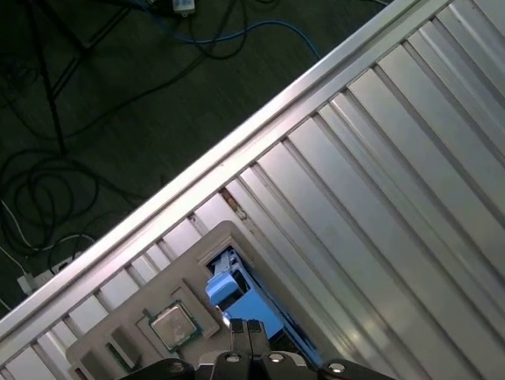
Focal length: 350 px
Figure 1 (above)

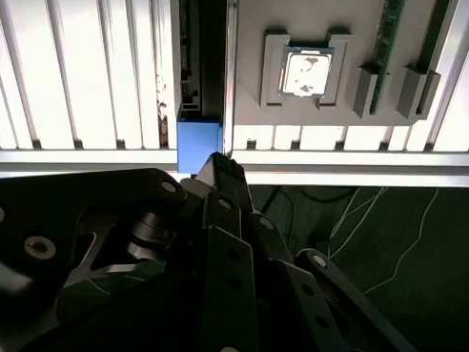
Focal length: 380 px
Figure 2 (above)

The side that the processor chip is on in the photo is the right.
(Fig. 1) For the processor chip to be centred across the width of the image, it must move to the right.
